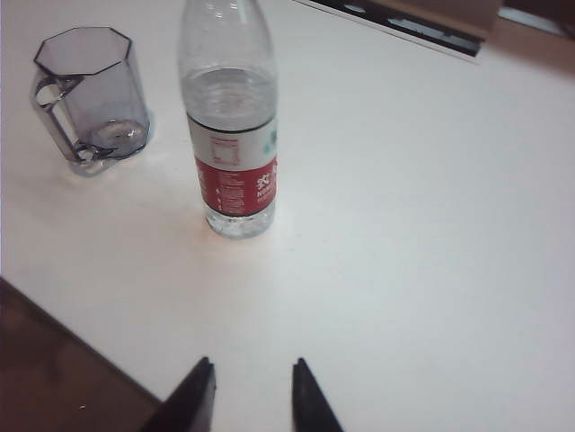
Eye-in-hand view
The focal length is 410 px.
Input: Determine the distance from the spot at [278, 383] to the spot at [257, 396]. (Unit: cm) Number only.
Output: 1.7
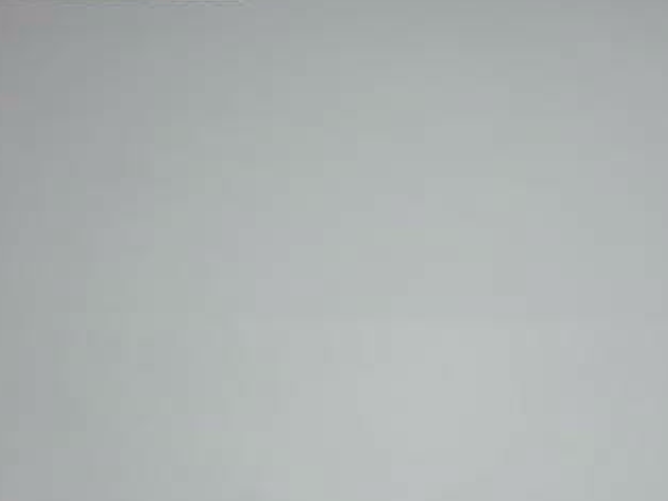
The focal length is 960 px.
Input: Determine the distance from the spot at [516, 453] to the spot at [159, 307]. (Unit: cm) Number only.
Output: 13.9
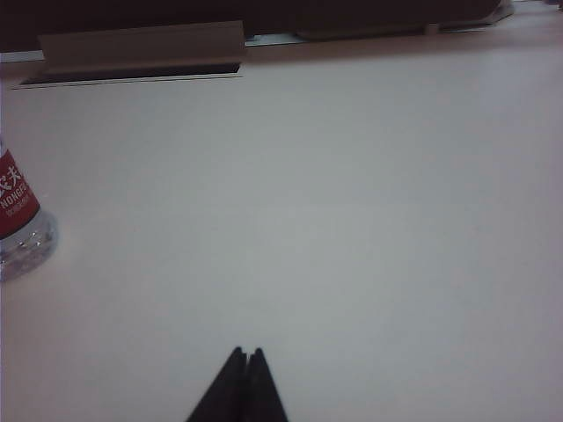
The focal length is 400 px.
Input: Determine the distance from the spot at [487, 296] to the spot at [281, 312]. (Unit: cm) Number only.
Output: 12.6
